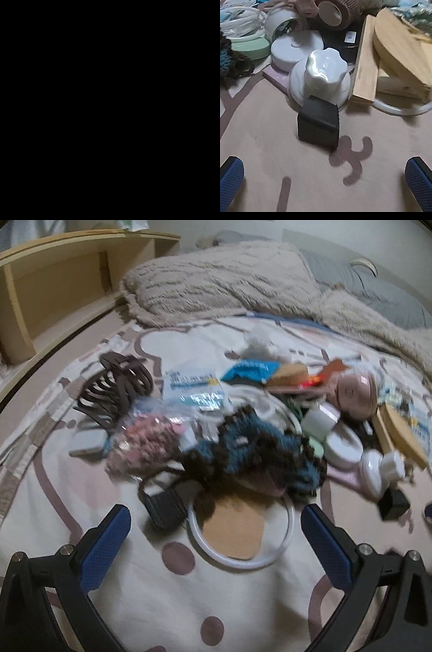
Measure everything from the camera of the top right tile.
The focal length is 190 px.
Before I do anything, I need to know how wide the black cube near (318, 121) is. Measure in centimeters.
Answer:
about 2.9 cm
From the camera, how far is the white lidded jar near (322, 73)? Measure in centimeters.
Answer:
about 12.4 cm
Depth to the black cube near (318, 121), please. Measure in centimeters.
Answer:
about 12.2 cm
